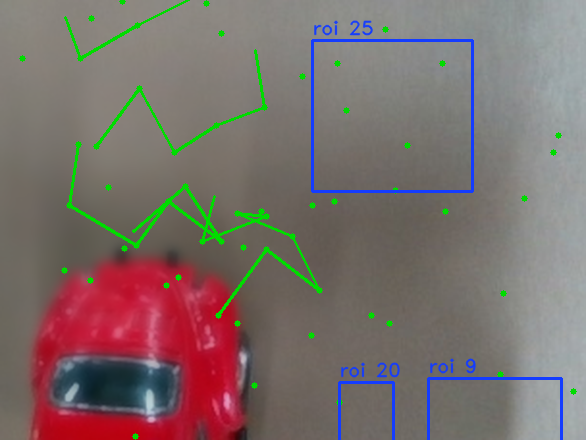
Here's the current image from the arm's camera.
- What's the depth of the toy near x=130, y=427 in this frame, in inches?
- Approximately 5.2 inches.
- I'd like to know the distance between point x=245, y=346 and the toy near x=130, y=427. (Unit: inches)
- Approximately 1.6 inches.
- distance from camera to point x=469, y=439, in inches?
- Approximately 6.5 inches.
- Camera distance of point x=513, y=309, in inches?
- Approximately 6.3 inches.
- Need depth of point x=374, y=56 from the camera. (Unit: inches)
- Approximately 6.1 inches.
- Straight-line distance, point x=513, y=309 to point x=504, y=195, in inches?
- Approximately 0.9 inches.
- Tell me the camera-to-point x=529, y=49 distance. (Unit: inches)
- Approximately 6.0 inches.
